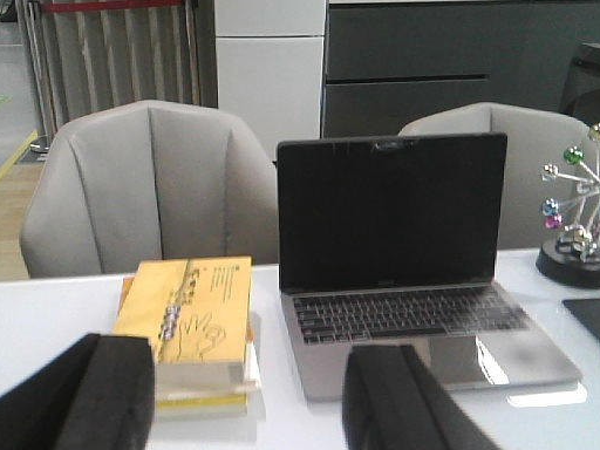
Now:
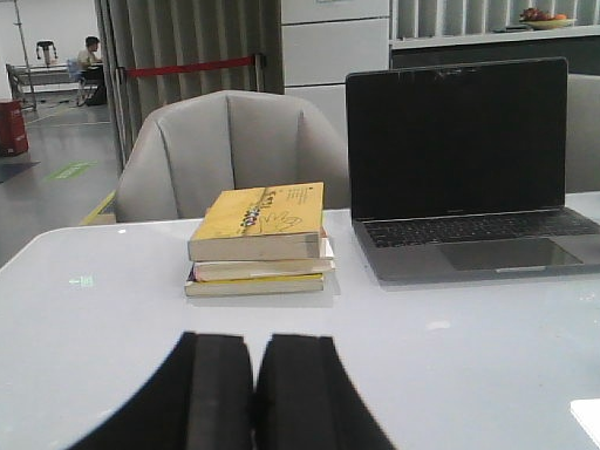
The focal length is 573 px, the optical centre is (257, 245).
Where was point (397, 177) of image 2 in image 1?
[329, 250]
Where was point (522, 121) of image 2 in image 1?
[457, 196]
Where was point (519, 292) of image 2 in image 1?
hidden
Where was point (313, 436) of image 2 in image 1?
on the gripper
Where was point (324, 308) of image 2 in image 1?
[246, 447]
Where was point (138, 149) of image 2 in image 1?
[47, 176]
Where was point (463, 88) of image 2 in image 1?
[400, 161]
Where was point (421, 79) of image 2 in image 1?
[357, 151]
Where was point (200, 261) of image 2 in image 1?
hidden
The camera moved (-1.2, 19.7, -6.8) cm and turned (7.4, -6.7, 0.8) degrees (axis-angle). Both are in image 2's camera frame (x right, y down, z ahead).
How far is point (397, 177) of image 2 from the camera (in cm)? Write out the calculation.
Match in image 1: (329, 250)
Lens distortion: small
Corrected for the turn = (329, 250) rotated by (-7.4, 6.7, -0.8) degrees = (400, 324)
Parallax in y = 324 - 177 = 147 px
Pixels from centre = 324 - 245 = 79 px
Depth = (focal length * move down - pixels from centre * move ahead) / parallax = (573 * 19.7 - 79 * (-6.8)) / 147 = (11288.1 - (-537.2)) / 147 = 11825.3 / 147 = 80.4 cm
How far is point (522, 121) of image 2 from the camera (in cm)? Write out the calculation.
Match in image 1: (457, 196)
Lens distortion: small
Corrected for the turn = (457, 196) rotated by (-7.4, 6.7, -0.8) degrees = (535, 266)
Parallax in y = 266 - 121 = 145 px
Pixels from centre = 266 - 245 = 21 px
Depth = (focal length * move down - pixels from centre * move ahead) / parallax = (573 * 19.7 - 21 * (-6.8)) / 145 = (11288.1 - (-142.8)) / 145 = 11430.9 / 145 = 78.8 cm
